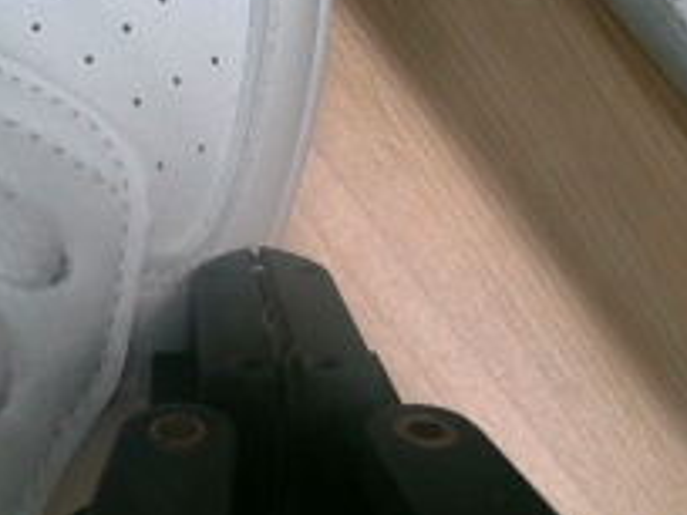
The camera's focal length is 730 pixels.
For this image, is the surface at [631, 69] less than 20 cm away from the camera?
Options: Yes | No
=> Yes
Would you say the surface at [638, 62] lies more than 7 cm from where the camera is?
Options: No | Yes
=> Yes
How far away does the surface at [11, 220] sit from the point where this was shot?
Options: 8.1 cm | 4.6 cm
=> 8.1 cm
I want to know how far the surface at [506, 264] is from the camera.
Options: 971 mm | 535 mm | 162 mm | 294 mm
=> 162 mm
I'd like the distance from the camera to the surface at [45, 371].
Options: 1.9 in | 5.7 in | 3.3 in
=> 3.3 in
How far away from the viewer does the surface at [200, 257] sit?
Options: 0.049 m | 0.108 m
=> 0.108 m
